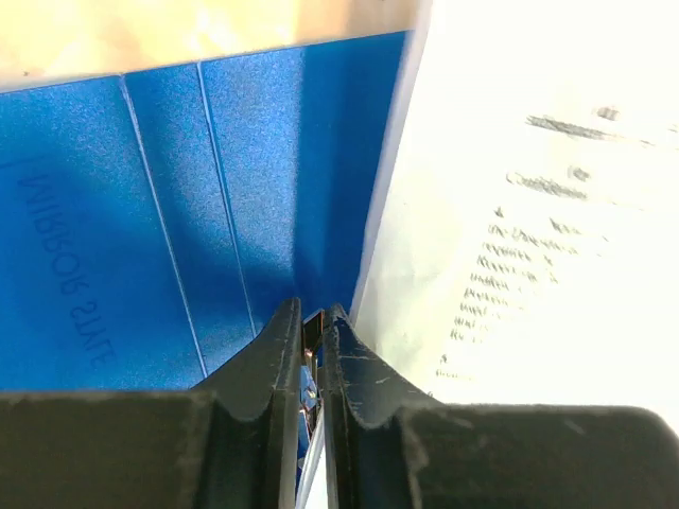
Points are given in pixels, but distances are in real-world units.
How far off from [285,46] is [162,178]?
0.162 ft

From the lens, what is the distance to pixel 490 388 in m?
0.209

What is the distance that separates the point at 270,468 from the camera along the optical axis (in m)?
0.069

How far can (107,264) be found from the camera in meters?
0.120

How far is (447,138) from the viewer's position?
155 millimetres

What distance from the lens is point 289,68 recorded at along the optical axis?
12.8 centimetres

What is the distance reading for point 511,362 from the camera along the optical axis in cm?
20.7

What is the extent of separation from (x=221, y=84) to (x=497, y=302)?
0.441ft

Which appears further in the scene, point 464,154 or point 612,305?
point 612,305

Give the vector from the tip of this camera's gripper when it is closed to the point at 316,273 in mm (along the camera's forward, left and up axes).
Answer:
(5, -2, 13)

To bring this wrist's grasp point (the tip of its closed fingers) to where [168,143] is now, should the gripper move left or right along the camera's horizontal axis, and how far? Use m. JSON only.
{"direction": "left", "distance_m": 0.035}

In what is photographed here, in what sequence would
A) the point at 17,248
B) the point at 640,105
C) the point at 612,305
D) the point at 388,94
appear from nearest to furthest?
1. the point at 17,248
2. the point at 388,94
3. the point at 640,105
4. the point at 612,305

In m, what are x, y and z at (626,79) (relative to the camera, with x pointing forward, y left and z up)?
(0.168, -0.101, 0.062)

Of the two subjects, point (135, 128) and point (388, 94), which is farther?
point (388, 94)

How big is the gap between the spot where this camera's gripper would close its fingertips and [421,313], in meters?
0.051

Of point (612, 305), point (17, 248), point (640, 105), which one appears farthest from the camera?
point (612, 305)

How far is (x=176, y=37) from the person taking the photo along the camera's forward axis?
10.8 cm

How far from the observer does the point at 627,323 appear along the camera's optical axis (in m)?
0.207

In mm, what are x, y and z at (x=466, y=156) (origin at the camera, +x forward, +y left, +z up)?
(159, -43, 33)

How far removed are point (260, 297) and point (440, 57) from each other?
9.5 cm

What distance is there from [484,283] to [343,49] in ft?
0.338

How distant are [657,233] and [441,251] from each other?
9.3 cm

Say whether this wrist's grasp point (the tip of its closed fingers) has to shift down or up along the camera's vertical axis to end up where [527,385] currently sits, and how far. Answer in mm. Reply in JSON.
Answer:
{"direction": "down", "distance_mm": 40}

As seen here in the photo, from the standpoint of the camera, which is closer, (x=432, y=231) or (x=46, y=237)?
(x=46, y=237)

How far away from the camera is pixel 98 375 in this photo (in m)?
0.130

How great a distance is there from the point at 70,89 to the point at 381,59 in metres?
0.087

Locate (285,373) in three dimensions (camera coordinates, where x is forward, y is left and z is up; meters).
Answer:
(0.096, 0.011, -0.025)
